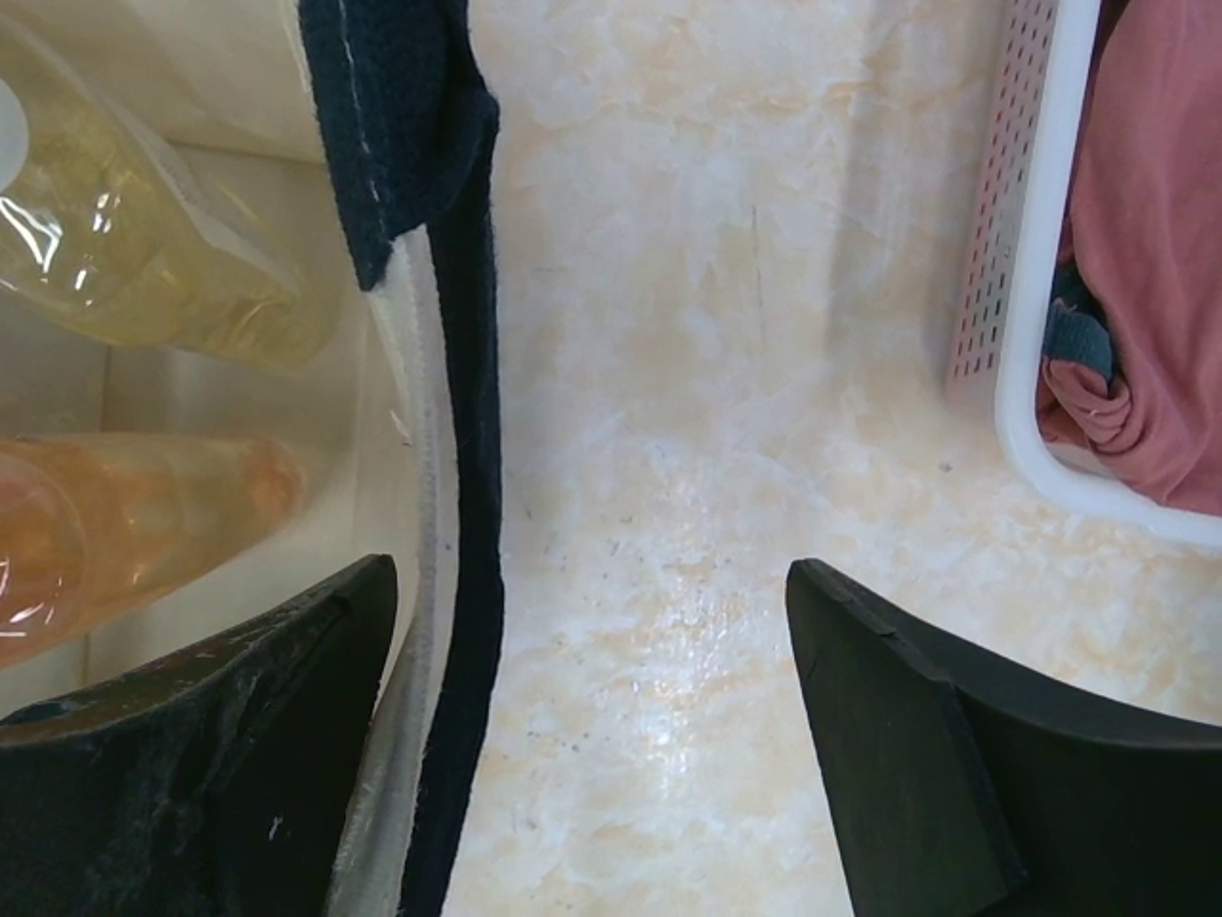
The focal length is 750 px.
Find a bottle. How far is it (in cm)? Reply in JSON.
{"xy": [121, 249], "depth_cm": 18.1}
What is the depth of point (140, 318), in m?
0.193
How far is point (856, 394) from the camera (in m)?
0.352
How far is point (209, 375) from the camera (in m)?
0.316
